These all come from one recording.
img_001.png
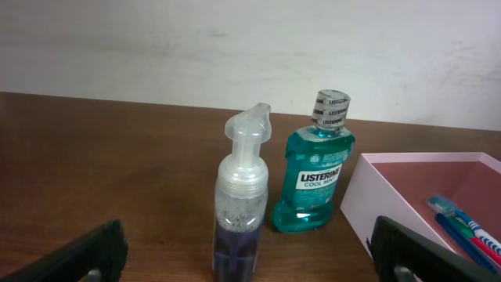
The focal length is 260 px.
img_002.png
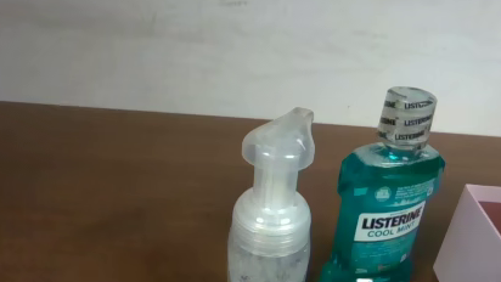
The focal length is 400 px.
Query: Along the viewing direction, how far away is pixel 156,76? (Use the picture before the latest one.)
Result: 0.578 metres.
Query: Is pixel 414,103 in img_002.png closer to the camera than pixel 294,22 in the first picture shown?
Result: Yes.
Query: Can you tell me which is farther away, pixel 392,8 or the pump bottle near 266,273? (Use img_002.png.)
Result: Pixel 392,8.
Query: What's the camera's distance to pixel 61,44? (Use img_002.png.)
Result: 0.597 metres.
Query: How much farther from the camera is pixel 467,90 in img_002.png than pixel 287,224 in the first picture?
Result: 0.288 metres.
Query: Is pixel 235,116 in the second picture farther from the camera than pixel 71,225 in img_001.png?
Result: Yes.
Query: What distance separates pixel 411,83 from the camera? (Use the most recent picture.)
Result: 0.591 metres.
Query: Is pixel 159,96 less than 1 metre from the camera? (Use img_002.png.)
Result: Yes.
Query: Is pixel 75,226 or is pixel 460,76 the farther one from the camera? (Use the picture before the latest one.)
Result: Pixel 460,76.
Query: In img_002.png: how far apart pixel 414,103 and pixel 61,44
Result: 0.529 metres.
